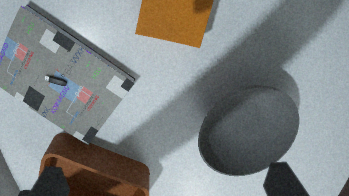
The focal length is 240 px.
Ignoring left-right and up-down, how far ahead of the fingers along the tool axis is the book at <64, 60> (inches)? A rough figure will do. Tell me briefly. Approx. 9 inches.
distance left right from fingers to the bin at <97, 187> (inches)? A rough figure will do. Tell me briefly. Roughly 6 inches left for the bin at <97, 187>.
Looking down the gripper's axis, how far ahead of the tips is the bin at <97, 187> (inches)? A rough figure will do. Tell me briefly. Something like 10 inches.
